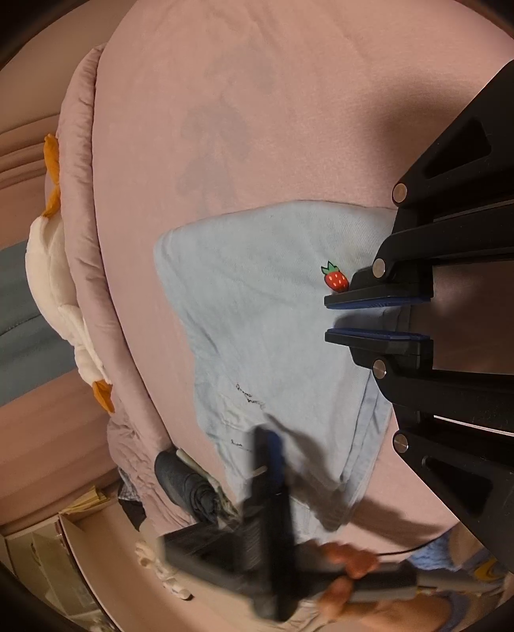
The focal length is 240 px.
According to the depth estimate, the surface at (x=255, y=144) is 107 mm from the camera.
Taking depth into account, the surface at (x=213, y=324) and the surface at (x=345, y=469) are 148 mm apart.
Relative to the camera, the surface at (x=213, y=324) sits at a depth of 178 mm.
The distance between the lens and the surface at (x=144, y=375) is 475 mm.
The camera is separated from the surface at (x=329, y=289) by 111 mm.
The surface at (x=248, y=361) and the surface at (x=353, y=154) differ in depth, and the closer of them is the surface at (x=353, y=154).
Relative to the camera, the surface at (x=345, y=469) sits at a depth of 149 mm.
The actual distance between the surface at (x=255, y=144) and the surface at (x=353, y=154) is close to 56 mm.
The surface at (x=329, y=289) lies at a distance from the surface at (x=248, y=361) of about 86 mm.
